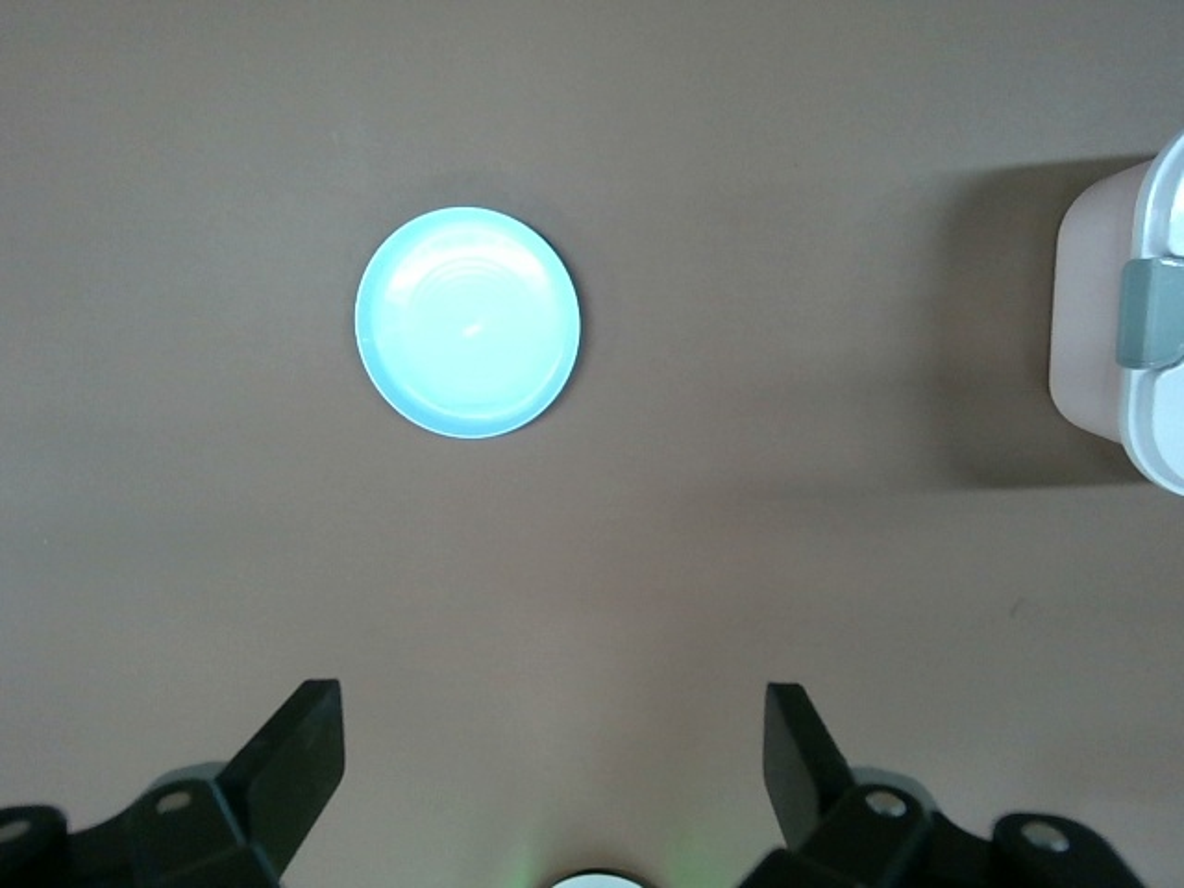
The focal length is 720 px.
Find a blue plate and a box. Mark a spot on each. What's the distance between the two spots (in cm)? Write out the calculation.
Blue plate: at (467, 324), depth ≈ 58.9 cm
Box: at (1129, 298), depth ≈ 42.5 cm
Offset in the image plane ≈ 42.5 cm
Depth offset = 58.9 - 42.5 = 16.4 cm
Distance = sqrt(offset in the image plane^2 + depth offset^2) = sqrt(42.5^2 + 16.4^2) = 45.6 cm
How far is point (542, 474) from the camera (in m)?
0.618
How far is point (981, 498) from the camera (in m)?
0.601
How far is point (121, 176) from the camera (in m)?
0.586
